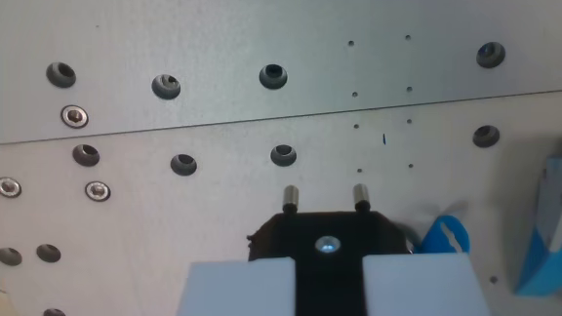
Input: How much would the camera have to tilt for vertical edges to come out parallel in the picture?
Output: 57 degrees.
